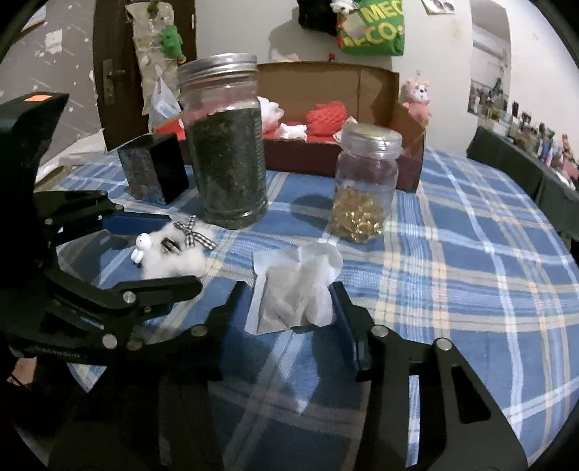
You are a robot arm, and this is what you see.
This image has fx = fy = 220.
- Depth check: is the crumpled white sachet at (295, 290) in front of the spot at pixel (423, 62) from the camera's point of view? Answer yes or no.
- yes
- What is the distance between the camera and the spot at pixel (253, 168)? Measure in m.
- around 0.155 metres
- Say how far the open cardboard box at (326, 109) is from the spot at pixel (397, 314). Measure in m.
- around 0.350 metres
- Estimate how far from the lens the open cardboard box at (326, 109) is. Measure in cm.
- around 34.4 centimetres
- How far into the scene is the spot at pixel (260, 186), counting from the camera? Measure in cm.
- around 16.9 centimetres
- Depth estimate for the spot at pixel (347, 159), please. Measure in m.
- around 0.133 metres
